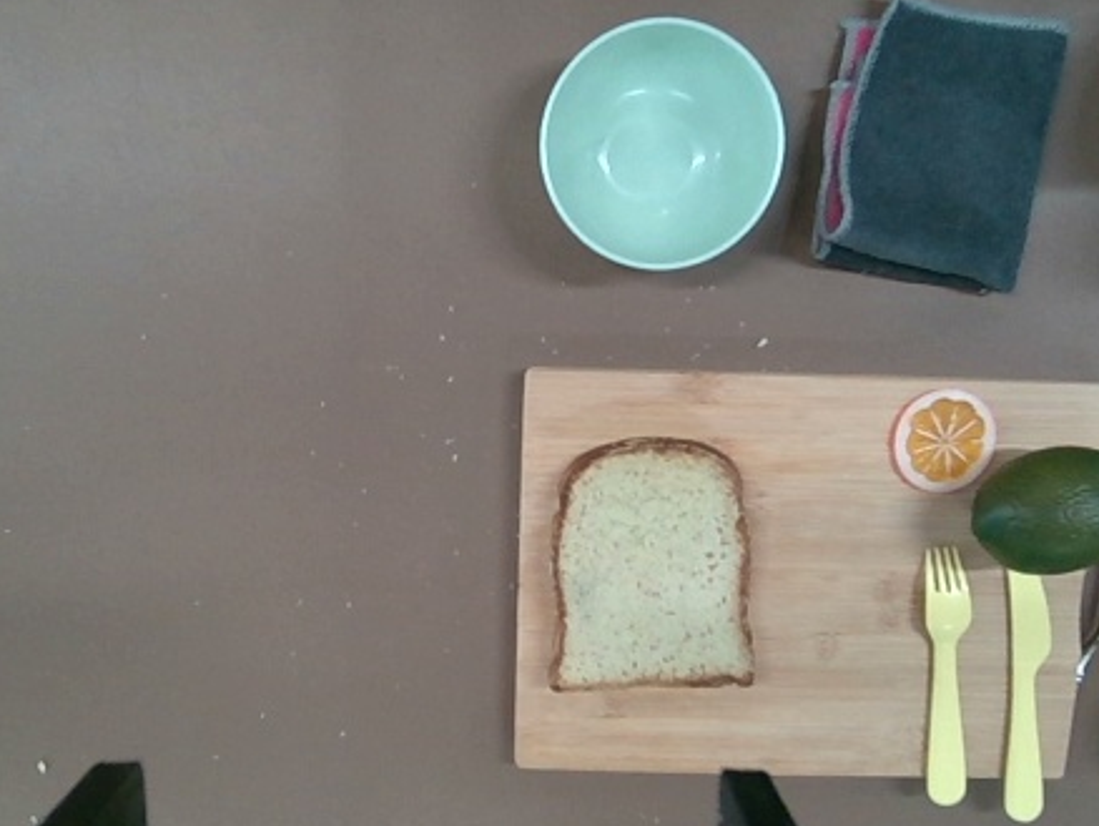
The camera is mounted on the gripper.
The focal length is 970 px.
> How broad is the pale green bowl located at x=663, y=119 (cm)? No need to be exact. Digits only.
12
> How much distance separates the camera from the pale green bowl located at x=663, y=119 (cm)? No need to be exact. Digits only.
51
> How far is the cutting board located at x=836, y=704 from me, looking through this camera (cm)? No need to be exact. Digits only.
57
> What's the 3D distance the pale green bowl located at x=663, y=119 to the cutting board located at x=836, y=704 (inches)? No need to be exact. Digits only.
14
